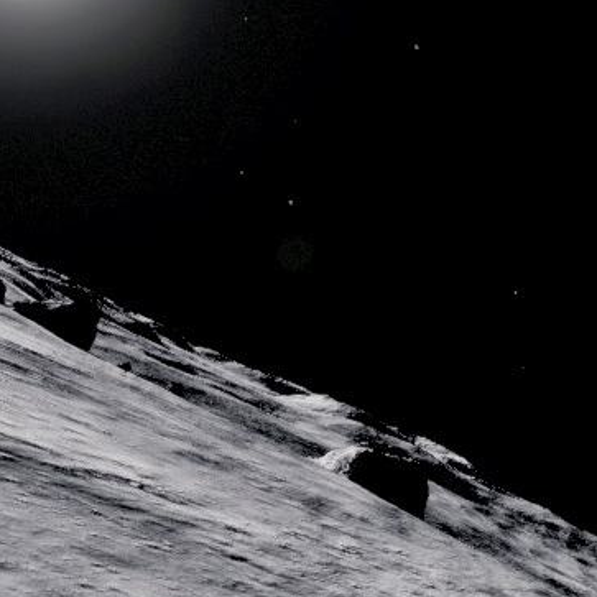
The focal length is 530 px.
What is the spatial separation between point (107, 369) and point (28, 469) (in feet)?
127

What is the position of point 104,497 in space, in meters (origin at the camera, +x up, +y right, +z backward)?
(-5.91, -5.50, -15.54)

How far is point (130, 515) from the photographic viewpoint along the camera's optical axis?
48.9 ft

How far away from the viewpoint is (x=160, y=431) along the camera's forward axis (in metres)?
32.5

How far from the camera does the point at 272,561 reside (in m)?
16.1

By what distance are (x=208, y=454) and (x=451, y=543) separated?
22.0 metres

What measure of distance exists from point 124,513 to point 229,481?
12.8m

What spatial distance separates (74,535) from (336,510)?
23.4m

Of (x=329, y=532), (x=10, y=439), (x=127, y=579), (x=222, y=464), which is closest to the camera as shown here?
(x=127, y=579)

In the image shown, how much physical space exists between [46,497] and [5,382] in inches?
595

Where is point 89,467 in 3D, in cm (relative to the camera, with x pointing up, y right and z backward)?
(-583, -680, -1805)

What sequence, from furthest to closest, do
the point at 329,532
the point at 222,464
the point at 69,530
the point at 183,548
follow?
the point at 222,464 → the point at 329,532 → the point at 183,548 → the point at 69,530

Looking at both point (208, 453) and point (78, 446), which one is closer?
point (78, 446)

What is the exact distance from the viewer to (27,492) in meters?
13.4

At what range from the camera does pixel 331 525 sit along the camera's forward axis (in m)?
27.0

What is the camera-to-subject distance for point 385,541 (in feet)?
95.0

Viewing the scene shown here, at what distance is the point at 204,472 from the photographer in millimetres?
26259

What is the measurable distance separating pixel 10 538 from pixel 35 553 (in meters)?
0.61

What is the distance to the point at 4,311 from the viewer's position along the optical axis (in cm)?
6129

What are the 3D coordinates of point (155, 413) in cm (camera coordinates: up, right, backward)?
(-870, -1002, -3892)

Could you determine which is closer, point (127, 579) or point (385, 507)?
point (127, 579)

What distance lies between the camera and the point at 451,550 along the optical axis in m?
36.2

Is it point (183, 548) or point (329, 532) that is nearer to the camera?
point (183, 548)
